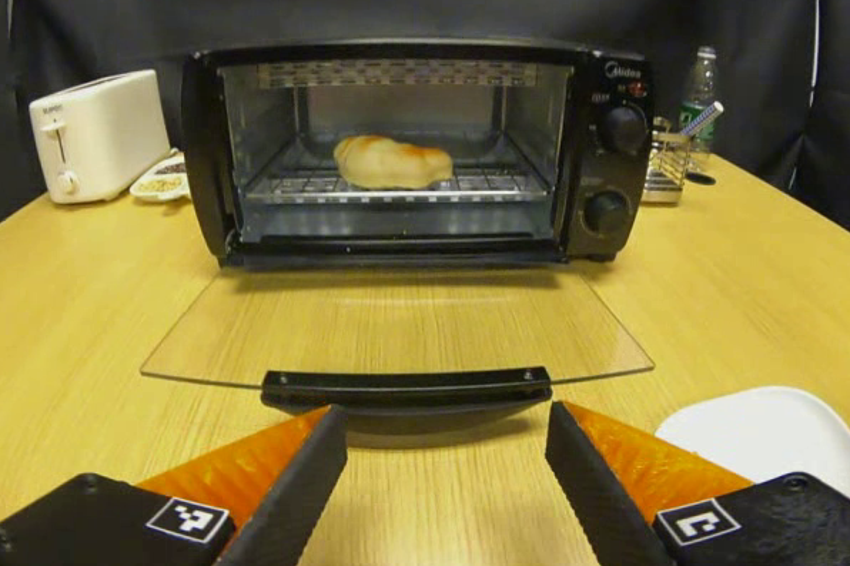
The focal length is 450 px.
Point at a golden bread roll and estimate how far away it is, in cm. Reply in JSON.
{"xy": [391, 161], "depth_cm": 32.9}
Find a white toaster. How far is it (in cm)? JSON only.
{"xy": [96, 133], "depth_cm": 39.6}
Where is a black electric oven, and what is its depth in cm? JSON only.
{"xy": [612, 153], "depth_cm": 30.6}
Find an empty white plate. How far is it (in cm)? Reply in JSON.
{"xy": [769, 438], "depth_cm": 17.4}
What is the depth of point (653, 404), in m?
0.223
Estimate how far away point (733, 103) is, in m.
0.787
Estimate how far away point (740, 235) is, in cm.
42.9
